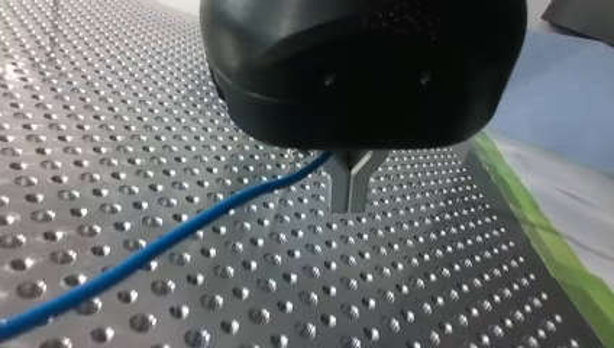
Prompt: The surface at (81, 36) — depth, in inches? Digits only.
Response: 16.4

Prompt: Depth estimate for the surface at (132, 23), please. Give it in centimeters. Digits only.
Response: 51.8

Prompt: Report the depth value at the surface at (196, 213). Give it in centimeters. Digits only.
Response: 22.8

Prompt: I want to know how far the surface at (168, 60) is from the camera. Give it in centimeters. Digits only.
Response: 44.3

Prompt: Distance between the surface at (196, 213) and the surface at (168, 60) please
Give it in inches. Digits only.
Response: 10.7

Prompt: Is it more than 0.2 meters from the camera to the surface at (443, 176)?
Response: yes

